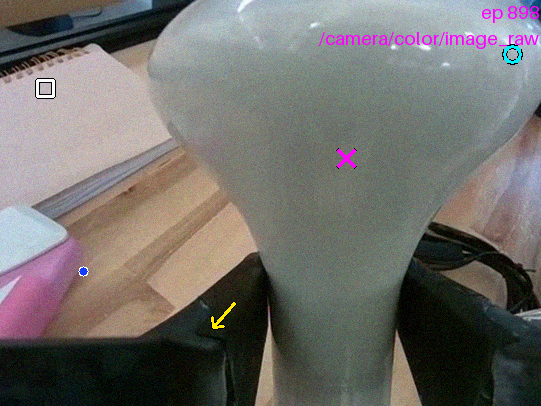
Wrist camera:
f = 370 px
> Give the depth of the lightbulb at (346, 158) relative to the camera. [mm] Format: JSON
{"answer_mm": 67}
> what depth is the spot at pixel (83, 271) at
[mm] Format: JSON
{"answer_mm": 216}
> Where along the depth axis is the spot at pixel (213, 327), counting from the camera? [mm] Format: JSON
{"answer_mm": 64}
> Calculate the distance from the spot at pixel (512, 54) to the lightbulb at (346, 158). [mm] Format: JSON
{"answer_mm": 34}
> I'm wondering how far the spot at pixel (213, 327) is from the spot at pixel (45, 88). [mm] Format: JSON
{"answer_mm": 292}
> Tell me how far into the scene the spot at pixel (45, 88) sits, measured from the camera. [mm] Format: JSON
{"answer_mm": 283}
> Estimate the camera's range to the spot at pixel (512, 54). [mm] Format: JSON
{"answer_mm": 62}
